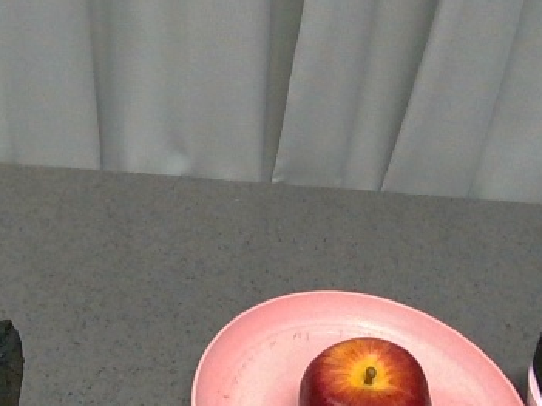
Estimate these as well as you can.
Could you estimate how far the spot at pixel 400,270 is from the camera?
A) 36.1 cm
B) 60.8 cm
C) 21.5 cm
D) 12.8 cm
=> B) 60.8 cm
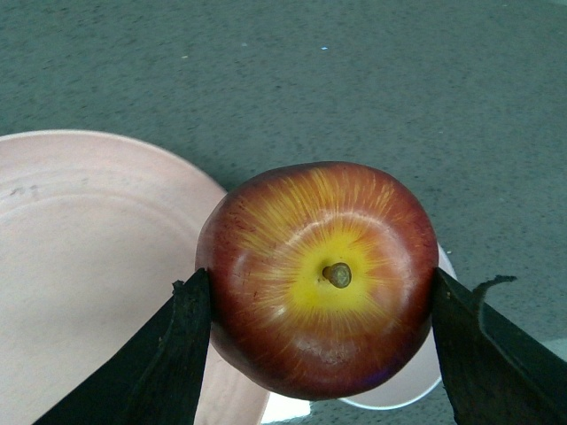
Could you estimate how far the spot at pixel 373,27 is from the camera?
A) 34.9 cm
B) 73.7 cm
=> A) 34.9 cm
